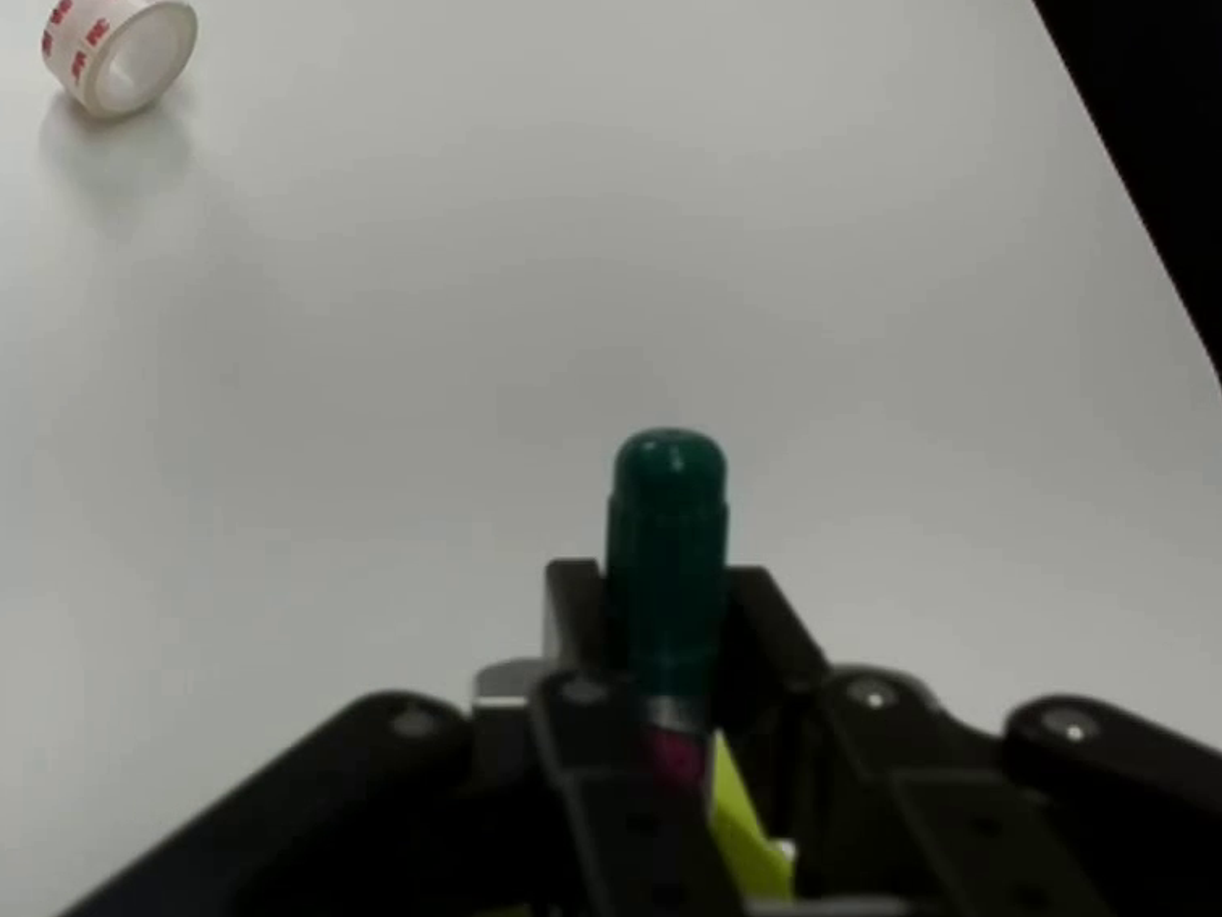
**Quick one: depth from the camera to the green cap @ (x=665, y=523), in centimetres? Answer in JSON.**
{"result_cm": 15.8}

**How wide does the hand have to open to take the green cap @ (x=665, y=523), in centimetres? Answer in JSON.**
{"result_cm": 1.6}

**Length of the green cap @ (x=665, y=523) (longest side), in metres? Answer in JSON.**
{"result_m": 0.039}

